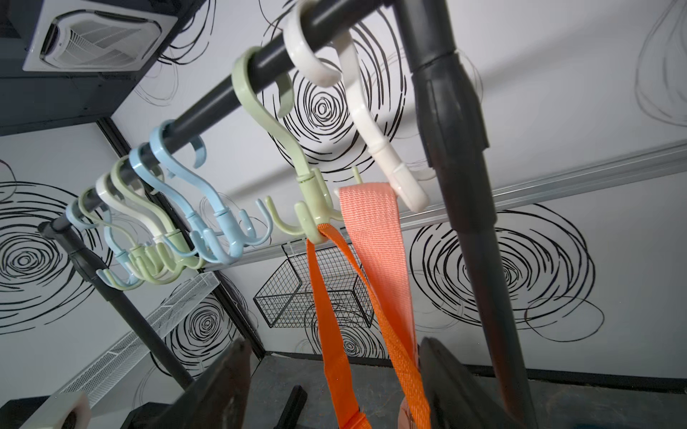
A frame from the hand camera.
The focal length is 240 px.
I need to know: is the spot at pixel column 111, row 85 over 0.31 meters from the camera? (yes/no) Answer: Yes
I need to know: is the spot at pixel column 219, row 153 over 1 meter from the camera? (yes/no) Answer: No
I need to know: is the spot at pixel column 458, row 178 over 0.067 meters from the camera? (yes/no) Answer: Yes
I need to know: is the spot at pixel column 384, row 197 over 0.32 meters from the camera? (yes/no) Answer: No
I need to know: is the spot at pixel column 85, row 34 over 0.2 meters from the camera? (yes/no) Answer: Yes
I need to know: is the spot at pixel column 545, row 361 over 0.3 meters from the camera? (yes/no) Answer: Yes
